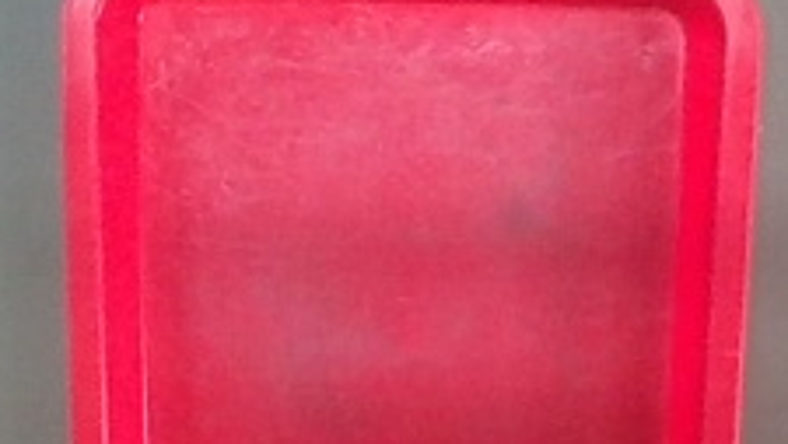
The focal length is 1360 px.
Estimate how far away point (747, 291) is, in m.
0.530
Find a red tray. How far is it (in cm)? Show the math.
Location: (411, 197)
Edges: (72, 341), (741, 353)
Size in pixels = √((741 - 72)² + (353 - 341)²) = 669 px
Real size ≈ 26.4 cm
Distance = focal length × real size / size in pixels = 1360 × 26.4 / 669 = 53.7 cm
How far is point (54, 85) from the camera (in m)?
0.546
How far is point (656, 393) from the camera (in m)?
0.563
